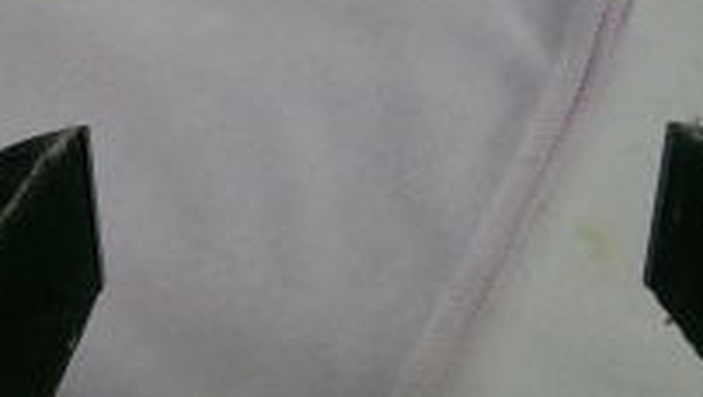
Operator: Which is the more distant of the spot at pixel (x=694, y=154) and the spot at pixel (x=482, y=182)?
Robot: the spot at pixel (x=482, y=182)
Operator: camera distance: the spot at pixel (x=603, y=294) less than the spot at pixel (x=154, y=102)? Write 1 for yes and 0 for no.
Robot: 1
Operator: In this picture, how far from the camera is the spot at pixel (x=224, y=214)? (Unit: cm)
Robot: 18.7 cm
